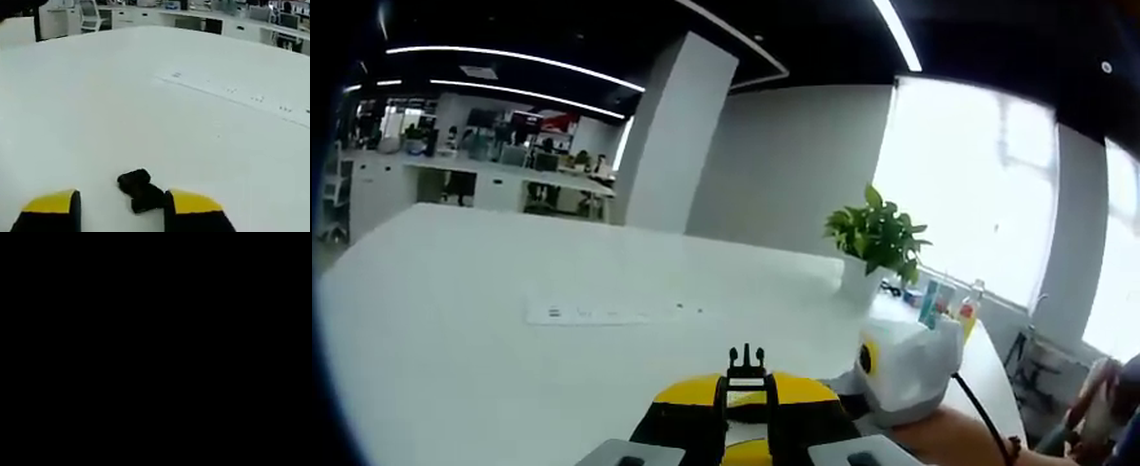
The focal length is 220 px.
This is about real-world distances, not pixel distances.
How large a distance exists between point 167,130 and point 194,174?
0.063 metres

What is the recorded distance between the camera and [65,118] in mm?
216

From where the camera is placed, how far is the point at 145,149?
183mm

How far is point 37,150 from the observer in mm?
166

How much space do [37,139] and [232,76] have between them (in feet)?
1.078

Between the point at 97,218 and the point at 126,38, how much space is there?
619 millimetres

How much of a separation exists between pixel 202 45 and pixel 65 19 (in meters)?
4.399

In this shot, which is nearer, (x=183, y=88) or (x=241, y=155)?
(x=241, y=155)

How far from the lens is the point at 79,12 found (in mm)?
3255

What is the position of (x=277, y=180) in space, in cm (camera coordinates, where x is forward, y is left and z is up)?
(15.1, -9.8, -5.2)

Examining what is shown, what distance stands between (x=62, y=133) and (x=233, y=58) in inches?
17.64

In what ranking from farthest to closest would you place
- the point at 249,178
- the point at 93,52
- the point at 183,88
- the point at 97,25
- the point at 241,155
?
the point at 97,25 > the point at 93,52 > the point at 183,88 > the point at 241,155 > the point at 249,178

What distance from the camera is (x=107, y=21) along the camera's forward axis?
314.1 cm

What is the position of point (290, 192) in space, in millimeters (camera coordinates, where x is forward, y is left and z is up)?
(139, -104, -59)

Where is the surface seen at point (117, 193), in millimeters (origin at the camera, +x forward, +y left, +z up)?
(138, 23, -51)

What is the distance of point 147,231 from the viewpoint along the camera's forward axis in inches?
4.49

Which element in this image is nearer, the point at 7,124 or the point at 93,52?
the point at 7,124

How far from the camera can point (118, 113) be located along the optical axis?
23.4 cm

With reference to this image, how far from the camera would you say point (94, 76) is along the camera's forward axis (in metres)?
0.336

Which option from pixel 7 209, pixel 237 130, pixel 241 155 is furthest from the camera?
pixel 237 130

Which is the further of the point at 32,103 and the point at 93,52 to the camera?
the point at 93,52

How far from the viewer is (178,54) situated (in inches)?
19.58

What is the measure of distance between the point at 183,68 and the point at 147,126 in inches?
8.55
